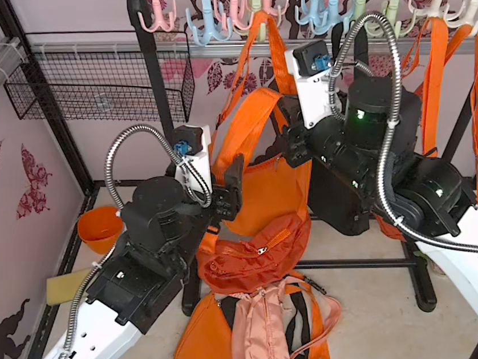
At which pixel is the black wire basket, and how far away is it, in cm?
(156, 85), 71.6 cm
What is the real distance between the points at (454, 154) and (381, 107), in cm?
53.7
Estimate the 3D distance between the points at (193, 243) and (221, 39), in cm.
33.3
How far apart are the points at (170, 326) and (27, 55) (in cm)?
68.1
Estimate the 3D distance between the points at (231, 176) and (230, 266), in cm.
25.5
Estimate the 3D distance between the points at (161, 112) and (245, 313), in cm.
45.3
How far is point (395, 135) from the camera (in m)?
0.395
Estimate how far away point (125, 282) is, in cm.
46.9
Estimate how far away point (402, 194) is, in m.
0.421
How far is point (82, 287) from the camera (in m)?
0.478
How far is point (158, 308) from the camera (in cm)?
47.7
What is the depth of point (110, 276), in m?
0.474
